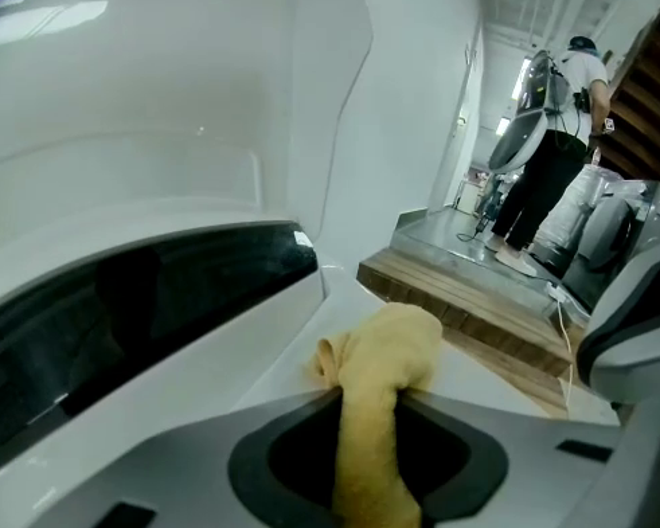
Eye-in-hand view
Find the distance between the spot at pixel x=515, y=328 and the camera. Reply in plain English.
That's 0.573 m.
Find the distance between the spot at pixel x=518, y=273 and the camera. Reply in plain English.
That's 0.868 m.
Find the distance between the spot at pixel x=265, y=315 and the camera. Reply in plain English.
That's 0.101 m.
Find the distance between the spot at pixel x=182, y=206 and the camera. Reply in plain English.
That's 0.128 m.
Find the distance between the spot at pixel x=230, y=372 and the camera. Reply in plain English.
That's 0.080 m.
